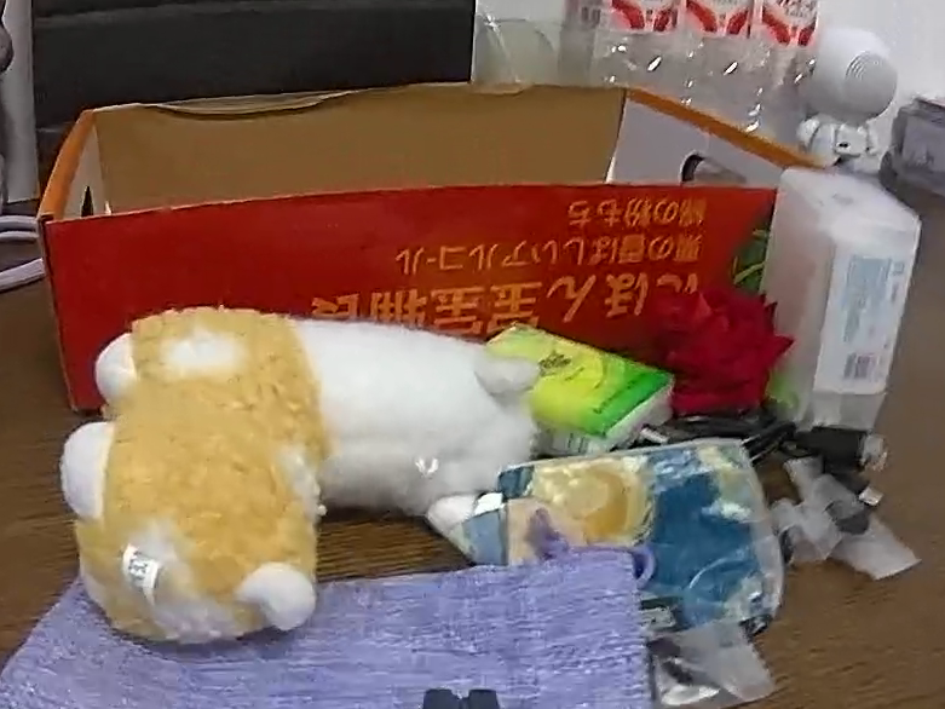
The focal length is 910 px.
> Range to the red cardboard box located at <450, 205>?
29.4 centimetres
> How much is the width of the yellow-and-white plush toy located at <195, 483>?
5.7 centimetres
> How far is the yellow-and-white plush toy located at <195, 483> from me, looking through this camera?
17.7 centimetres
